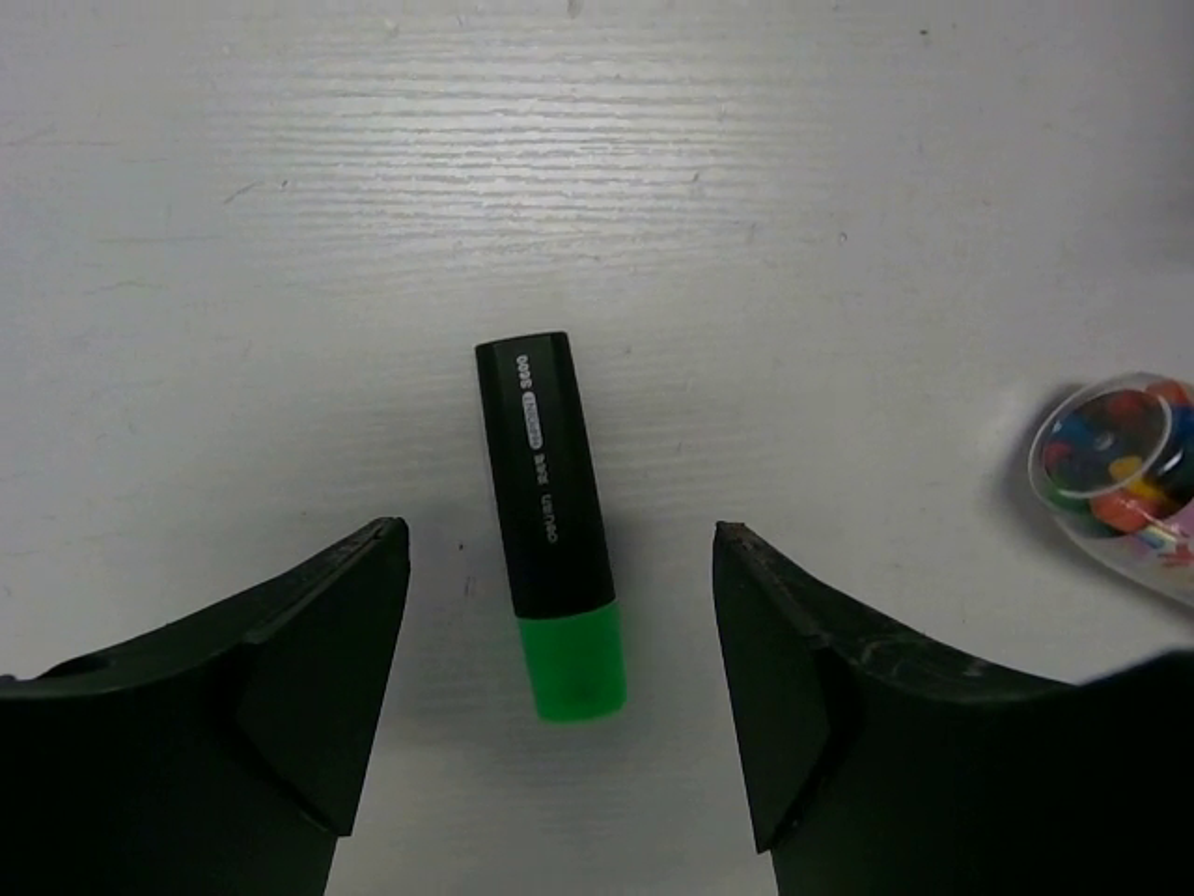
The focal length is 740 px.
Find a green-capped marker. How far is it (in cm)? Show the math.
Pixel: (545, 540)
Edge pixels: (516, 337), (586, 720)
Size in the image = √((586 − 516)² + (720 − 337)²) = 389 px
Physical size ≈ 10.4 cm
Distance = focal length × physical size ÷ size in the image = 740 × 10.4 ÷ 389 = 19.8 cm
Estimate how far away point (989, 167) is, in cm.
19.4
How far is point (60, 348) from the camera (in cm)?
18.2
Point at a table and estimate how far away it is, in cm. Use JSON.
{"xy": [838, 224], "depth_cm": 19.4}
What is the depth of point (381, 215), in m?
0.183
